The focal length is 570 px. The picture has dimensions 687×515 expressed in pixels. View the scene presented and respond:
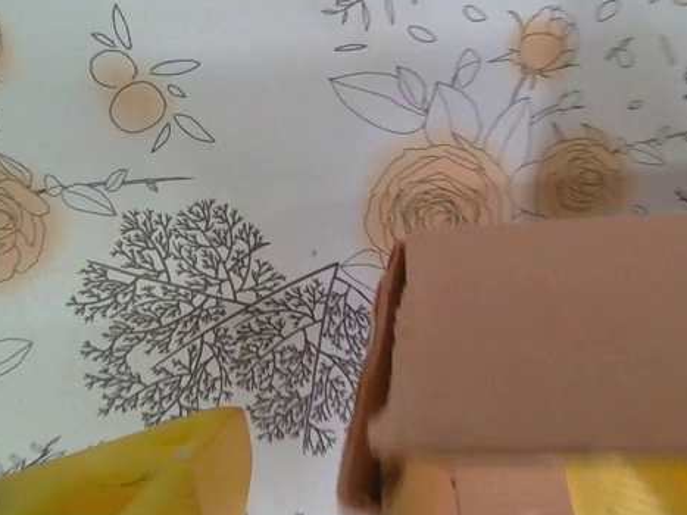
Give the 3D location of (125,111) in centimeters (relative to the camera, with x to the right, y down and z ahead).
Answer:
(-5.0, -3.4, 13.6)

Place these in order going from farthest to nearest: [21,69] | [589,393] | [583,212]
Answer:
[583,212], [21,69], [589,393]

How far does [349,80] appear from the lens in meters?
0.14

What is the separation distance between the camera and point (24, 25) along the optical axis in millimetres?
131

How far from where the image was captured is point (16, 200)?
0.440 feet

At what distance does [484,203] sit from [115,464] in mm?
106

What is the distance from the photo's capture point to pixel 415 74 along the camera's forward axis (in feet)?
0.47

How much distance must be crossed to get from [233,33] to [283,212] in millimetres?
45

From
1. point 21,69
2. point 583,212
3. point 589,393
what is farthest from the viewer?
point 583,212

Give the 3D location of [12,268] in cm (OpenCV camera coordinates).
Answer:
(-7.4, 0.2, 13.5)

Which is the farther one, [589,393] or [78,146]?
[78,146]

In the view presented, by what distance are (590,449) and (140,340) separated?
10.4 cm

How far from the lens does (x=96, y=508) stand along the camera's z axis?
0.08 meters

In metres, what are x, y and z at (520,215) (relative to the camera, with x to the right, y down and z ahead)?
(0.047, -0.011, 0.150)

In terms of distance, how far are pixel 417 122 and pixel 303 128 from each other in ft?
0.10

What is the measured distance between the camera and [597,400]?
77 millimetres

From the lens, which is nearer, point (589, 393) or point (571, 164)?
point (589, 393)

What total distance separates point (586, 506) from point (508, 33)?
0.379ft

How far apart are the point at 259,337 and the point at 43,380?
0.160 feet

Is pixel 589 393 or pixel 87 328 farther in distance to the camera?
pixel 87 328

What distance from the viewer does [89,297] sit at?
138mm

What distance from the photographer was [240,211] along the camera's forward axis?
0.462 feet

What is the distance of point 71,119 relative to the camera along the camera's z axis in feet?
0.44
